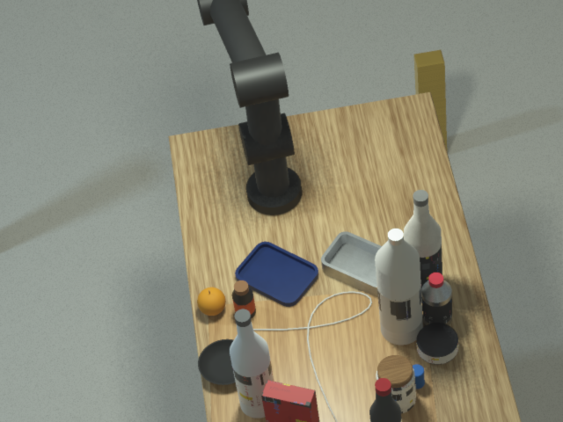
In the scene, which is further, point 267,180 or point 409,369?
point 267,180

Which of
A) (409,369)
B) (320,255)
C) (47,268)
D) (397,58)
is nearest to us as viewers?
(409,369)

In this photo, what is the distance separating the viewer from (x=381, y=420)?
3.24 metres

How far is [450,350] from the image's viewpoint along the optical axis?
3.46 metres

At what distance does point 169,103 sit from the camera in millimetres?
5282

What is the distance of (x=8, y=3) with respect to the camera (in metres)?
5.63

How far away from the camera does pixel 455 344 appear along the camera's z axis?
3470 mm

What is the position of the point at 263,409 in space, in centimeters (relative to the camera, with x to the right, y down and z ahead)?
(-3.6, 39.6, 342.1)

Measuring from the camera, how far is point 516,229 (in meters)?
4.85

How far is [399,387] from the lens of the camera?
131.61 inches

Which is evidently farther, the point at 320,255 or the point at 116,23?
the point at 116,23

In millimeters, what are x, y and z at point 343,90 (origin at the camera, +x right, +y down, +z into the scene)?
(190, -368, 5247)

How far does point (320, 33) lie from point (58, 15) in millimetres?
868

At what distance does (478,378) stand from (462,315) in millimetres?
160

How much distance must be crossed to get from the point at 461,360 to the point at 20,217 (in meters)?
1.95

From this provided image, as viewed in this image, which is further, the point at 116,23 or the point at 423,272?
the point at 116,23

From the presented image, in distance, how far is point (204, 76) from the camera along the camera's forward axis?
17.525ft

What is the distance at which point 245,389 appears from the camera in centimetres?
336.5

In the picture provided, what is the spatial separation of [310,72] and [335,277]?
5.783ft

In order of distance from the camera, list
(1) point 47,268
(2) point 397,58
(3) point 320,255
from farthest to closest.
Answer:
(2) point 397,58, (1) point 47,268, (3) point 320,255

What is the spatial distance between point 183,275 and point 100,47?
3.219 feet

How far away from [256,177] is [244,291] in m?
0.32

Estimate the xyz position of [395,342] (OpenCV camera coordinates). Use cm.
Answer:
(23.4, 27.0, 352.0)
